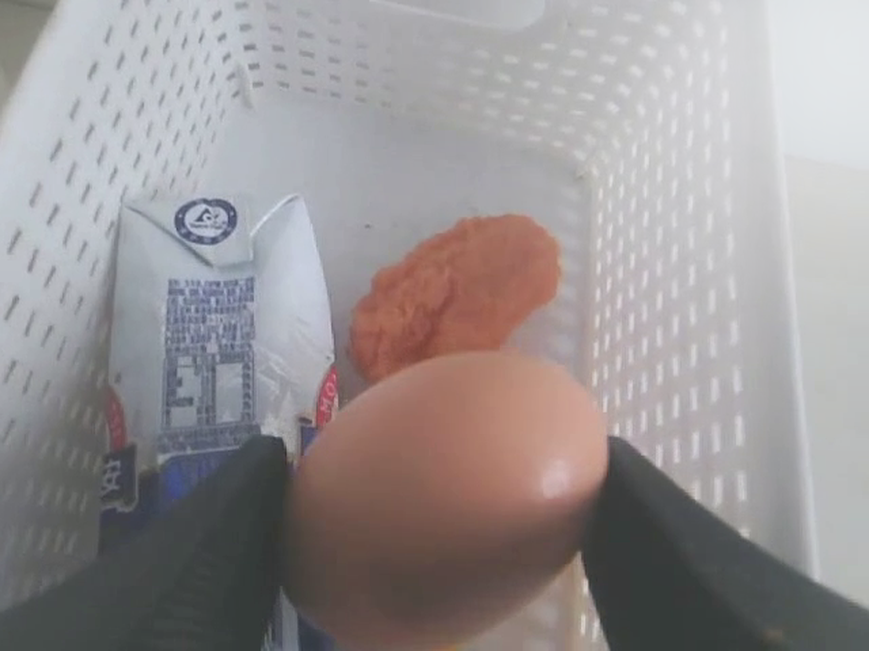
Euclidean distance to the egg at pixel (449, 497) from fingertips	3.4 centimeters.
